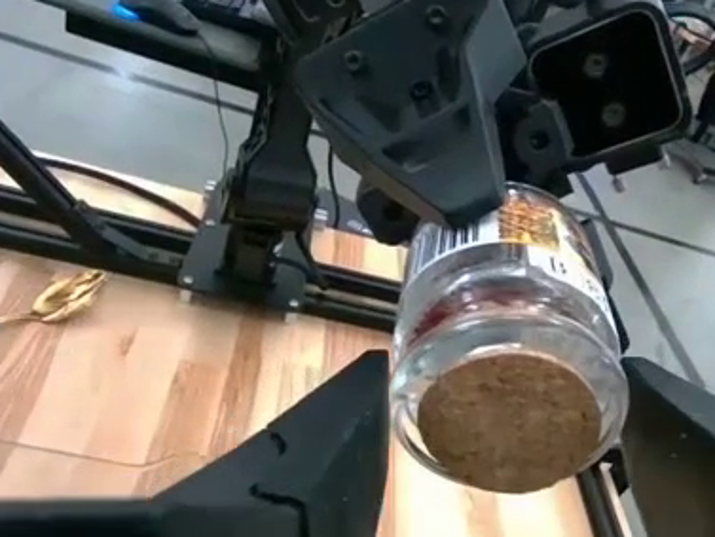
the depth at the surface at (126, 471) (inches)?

19.5

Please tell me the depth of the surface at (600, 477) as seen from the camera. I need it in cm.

59.8

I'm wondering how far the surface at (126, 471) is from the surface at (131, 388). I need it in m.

0.082

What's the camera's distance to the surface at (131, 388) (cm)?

55.7

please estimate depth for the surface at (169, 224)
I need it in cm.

73.8

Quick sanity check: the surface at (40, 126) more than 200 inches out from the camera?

no

